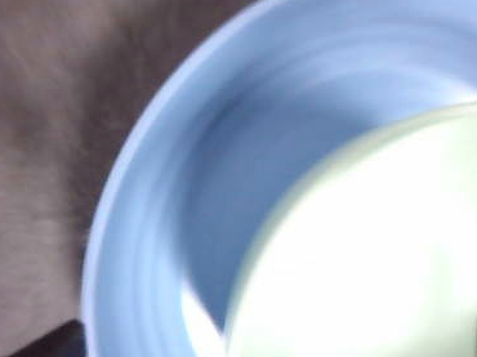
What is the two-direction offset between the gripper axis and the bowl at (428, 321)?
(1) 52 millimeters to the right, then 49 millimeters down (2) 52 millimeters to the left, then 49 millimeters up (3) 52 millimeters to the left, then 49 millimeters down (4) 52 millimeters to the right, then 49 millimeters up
1
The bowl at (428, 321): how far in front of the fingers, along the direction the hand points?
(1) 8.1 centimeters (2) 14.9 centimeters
1
